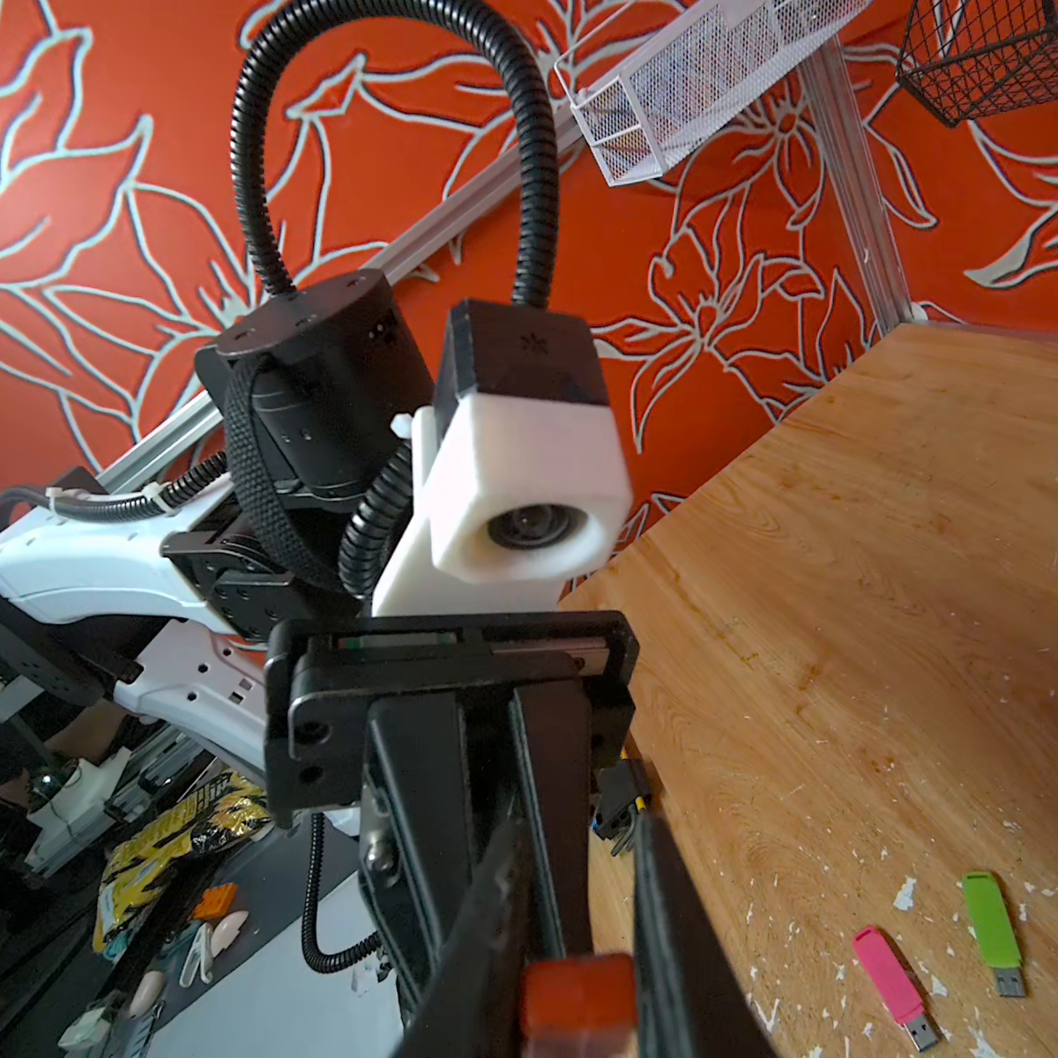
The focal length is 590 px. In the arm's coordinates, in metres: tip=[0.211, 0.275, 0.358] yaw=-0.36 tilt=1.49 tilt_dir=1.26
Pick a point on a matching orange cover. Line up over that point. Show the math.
Matching orange cover: at (580, 1003)
Spot straight below the gripper: below the picture
Error right in the picture ~ 0.009 m
Error up in the picture ~ -0.026 m, after correcting for the viewing angle (in raw pixels, the point is above the landing spot)
Picture right, in the arm's axes = (cos(yaw), sin(yaw)) = (cos(-0.36), sin(-0.36)) = (0.936, -0.352)
Picture up, in the arm's axes = (-sin(yaw), cos(yaw)) = (0.352, 0.936)
Move = error right * picture right + error up * picture up = 0.009 * (0.936, -0.352) + (-0.026) * (0.352, 0.936) = (-0.001, -0.028) m
Goal = tip + move = (0.211, 0.275) + (-0.001, -0.028) = (0.210, 0.247) m
Length of the move = sqrt((-0.001)**2 + (-0.028)**2) = 0.028 m
Lined up to begin with (within 0.02 m)? 0.028 >= 0.02, so no
